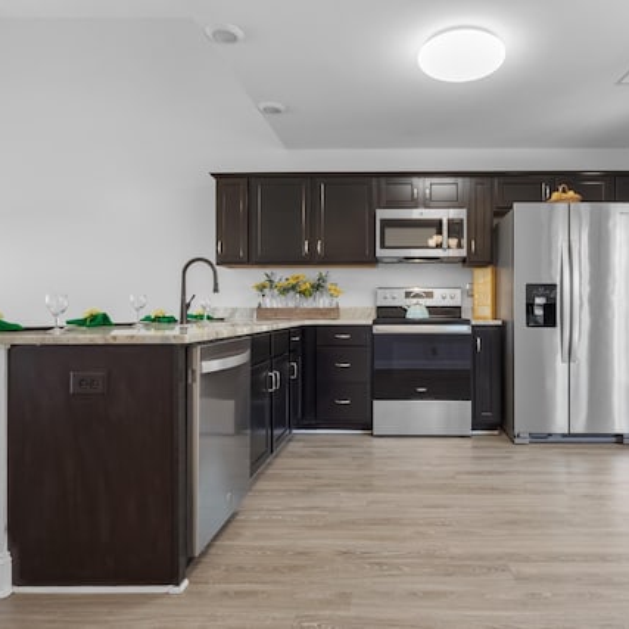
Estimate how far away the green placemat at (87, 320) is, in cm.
214.6
